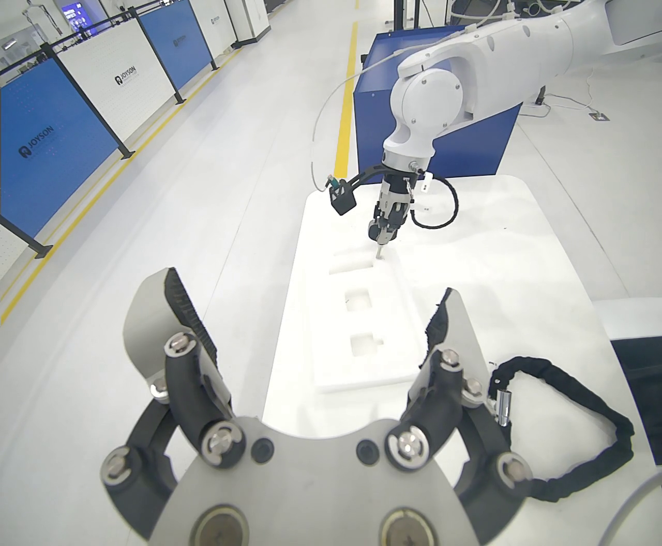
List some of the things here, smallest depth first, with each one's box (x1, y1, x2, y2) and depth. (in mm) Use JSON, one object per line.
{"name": "white foam tray", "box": [305, 240, 426, 391], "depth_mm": 455}
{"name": "white barrier panel", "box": [58, 20, 174, 140], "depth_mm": 2580}
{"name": "blue barrier panel", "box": [140, 0, 212, 89], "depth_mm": 3269}
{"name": "white barrier panel", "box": [190, 0, 237, 58], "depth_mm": 4034}

